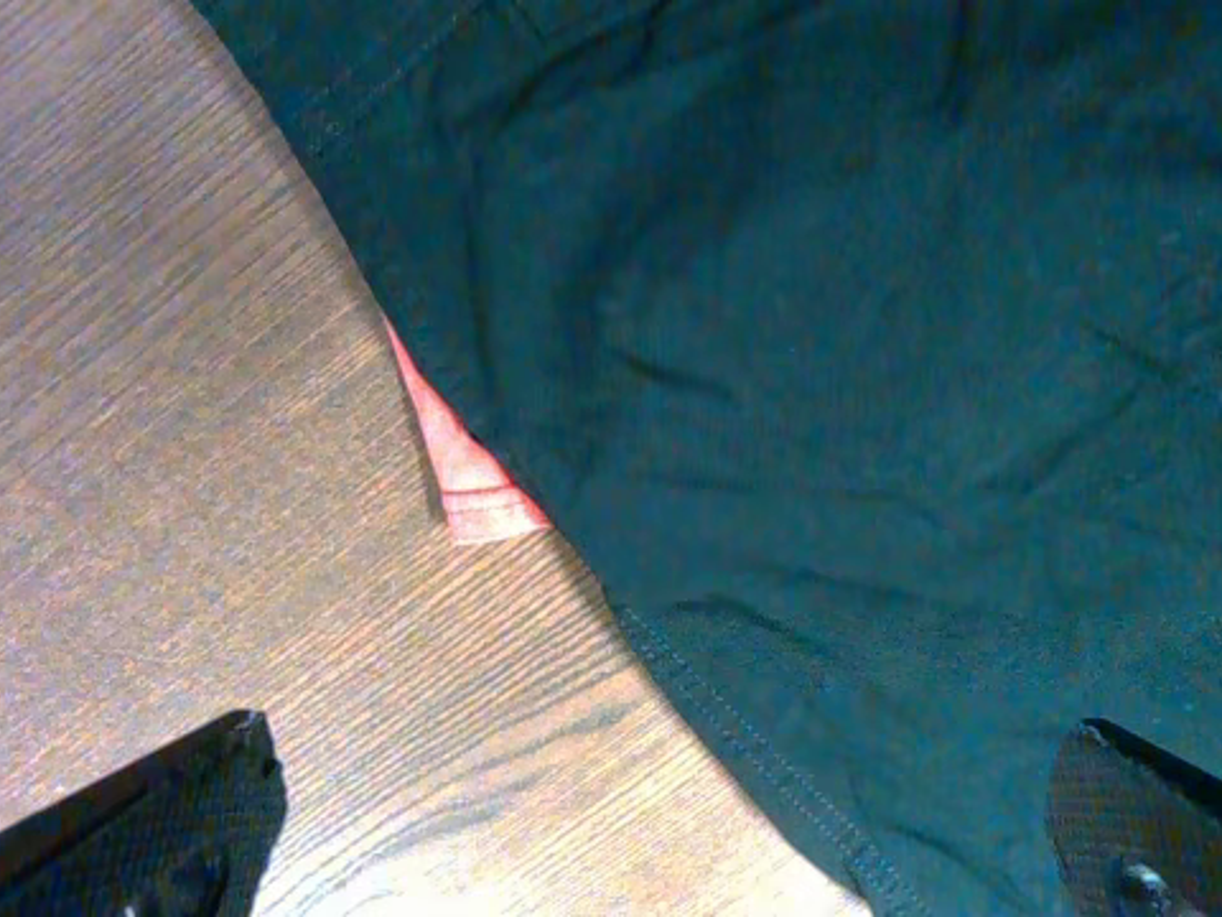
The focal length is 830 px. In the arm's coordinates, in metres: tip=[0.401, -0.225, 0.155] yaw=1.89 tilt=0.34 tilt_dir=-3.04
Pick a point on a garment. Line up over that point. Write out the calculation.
Garment: pixel (940, 306)
Where the gripper would land: (628, 527)
Error right in the image ~ 0.087 m
Error up in the image ~ 0.064 m
Image right, in the arm's axes = (cos(yaw), sin(yaw)) = (cos(1.89), sin(1.89)) = (-0.314, 0.949)
Image up, in the arm's axes = (-sin(yaw), cos(yaw)) = (-0.949, -0.314)
Move = error right * image right + error up * image up = 0.087 * (-0.314, 0.949) + 0.064 * (-0.949, -0.314) = (-0.088, 0.062) m
Goal = tip + move = (0.401, -0.225) + (-0.088, 0.062) = (0.313, -0.163) m
Length of the move = sqrt((-0.088)**2 + 0.062**2) = 0.108 m
Lined up already (within 0.02 m)? 0.108 >= 0.02, so no
